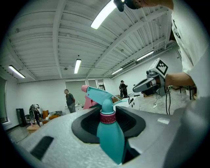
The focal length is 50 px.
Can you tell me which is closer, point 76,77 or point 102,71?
point 76,77

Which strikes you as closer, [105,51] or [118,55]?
[105,51]

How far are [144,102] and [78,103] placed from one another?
413.5 cm

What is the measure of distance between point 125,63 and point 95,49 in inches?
89.38

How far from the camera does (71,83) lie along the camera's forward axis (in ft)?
10.939

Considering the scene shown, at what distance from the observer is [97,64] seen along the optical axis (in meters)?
2.693

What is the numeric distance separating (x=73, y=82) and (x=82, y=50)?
273.7 centimetres

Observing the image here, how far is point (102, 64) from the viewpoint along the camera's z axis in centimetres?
312.9

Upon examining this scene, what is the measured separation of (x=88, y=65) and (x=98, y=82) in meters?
2.307

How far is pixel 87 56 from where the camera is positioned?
209.6 cm

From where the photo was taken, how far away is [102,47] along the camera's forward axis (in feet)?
5.882

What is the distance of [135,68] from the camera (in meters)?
3.957

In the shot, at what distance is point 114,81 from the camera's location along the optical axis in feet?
19.270

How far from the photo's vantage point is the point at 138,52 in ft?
7.835

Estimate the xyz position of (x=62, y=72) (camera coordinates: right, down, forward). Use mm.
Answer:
(-2776, -671, 2569)

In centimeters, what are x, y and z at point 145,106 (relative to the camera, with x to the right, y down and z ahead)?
(180.7, 107.2, 178.0)

